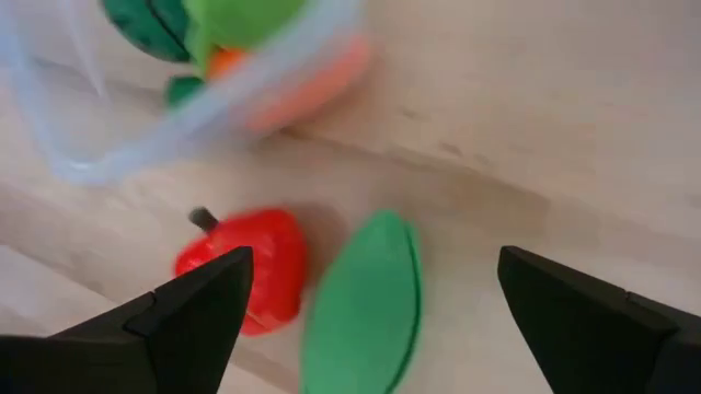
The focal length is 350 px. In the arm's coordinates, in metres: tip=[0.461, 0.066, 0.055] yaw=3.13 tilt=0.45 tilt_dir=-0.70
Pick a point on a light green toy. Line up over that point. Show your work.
Light green toy: at (367, 301)
Where the gripper would land: (399, 243)
Error right in the picture ≈ -0.011 m
Error up in the picture ≈ -0.023 m
Picture right, in the arm's axes = (cos(yaw), sin(yaw)) = (cos(3.13), sin(3.13)) = (-1.000, 0.012)
Picture up, in the arm's axes = (-sin(yaw), cos(yaw)) = (-0.012, -1.000)
Move = error right × picture right + error up × picture up = -0.011 × (-1.000, 0.012) + (-0.023) × (-0.012, -1.000) = (0.011, 0.023) m
Goal = tip + move = (0.461, 0.066) + (0.011, 0.023) = (0.472, 0.089) m
Length of the move = √(0.011² + 0.023²) = 0.025 m
Lined up already (within 0.02 m)? 0.025 ≥ 0.02, so no
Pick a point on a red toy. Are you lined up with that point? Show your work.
Red toy: at (278, 267)
Where the gripper would land: (399, 243)
Error right in the picture ≈ -0.050 m
Error up in the picture ≈ -0.014 m
Picture right, in the arm's axes = (cos(yaw), sin(yaw)) = (cos(3.13), sin(3.13)) = (-1.000, 0.012)
Picture up, in the arm's axes = (-sin(yaw), cos(yaw)) = (-0.012, -1.000)
Move = error right × picture right + error up × picture up = -0.050 × (-1.000, 0.012) + (-0.014) × (-0.012, -1.000) = (0.050, 0.013) m
Goal = tip + move = (0.461, 0.066) + (0.050, 0.013) = (0.511, 0.079) m
Length of the move = √(0.050² + 0.013²) = 0.052 m
Lined up (within 0.02 m)? 0.052 ≥ 0.02, so no
